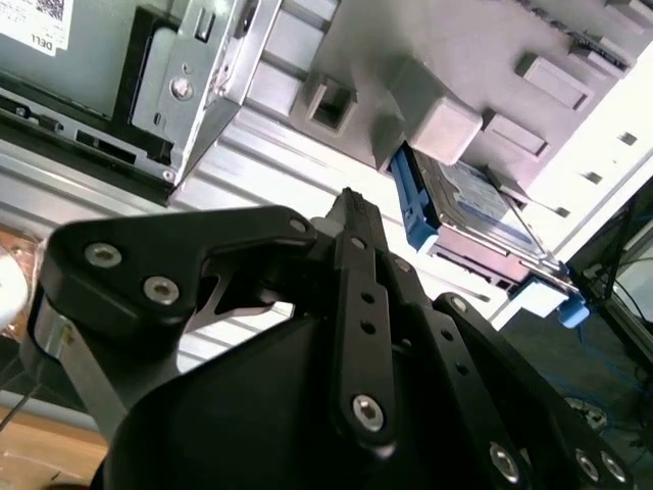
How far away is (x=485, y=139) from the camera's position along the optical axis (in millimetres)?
334

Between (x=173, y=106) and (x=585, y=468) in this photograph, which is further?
(x=173, y=106)

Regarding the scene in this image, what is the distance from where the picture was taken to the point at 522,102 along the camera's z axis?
1.043 ft

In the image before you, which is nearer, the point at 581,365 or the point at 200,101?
the point at 200,101

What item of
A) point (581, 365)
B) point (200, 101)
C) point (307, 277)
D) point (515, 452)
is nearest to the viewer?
point (515, 452)

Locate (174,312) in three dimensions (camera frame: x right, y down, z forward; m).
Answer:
(-0.026, 0.012, 0.071)

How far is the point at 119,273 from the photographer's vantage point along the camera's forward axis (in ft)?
0.24

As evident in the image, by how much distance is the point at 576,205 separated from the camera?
37.7cm

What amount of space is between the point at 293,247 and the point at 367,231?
0.108 ft

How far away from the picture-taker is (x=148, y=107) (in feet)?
0.55

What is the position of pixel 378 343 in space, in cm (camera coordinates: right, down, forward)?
(1.1, 2.0, 8.1)

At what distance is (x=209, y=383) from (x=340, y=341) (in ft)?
0.08

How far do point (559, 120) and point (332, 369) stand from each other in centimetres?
34.0

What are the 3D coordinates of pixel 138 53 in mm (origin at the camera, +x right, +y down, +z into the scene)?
(-74, -75, 159)

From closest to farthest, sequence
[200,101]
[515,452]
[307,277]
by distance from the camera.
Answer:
1. [515,452]
2. [307,277]
3. [200,101]

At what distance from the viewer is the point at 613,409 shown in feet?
5.93

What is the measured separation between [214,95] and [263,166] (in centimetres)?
9.1

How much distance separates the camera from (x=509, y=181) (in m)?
0.34

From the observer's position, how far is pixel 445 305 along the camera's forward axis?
4.61 inches

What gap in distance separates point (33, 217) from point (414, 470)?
0.45m

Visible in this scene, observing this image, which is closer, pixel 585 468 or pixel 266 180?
pixel 585 468

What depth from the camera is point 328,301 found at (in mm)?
100

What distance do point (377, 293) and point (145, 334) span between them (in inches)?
2.06
